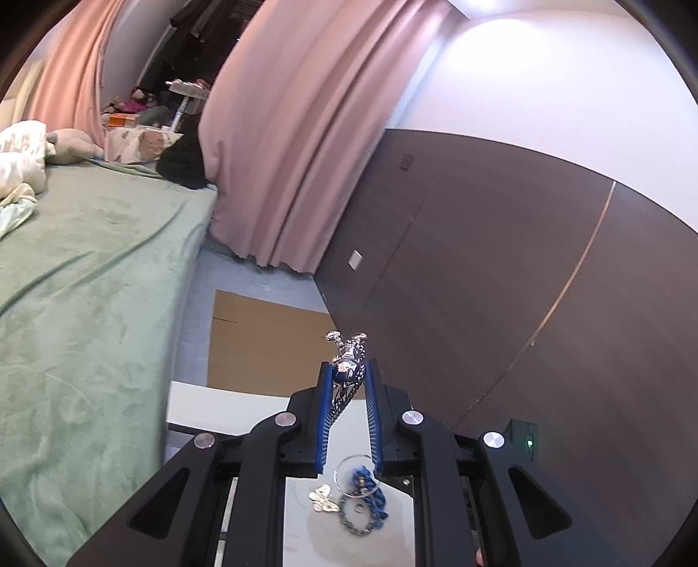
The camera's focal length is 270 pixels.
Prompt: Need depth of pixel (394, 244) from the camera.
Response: I'd say 1229mm.

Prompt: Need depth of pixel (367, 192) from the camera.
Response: I'd say 1531mm.

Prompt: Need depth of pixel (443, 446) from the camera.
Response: I'd say 63mm.

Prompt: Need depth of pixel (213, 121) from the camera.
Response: I'd say 998mm.

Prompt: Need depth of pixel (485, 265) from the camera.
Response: I'd say 800mm.

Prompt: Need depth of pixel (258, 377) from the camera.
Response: I'd say 967mm.

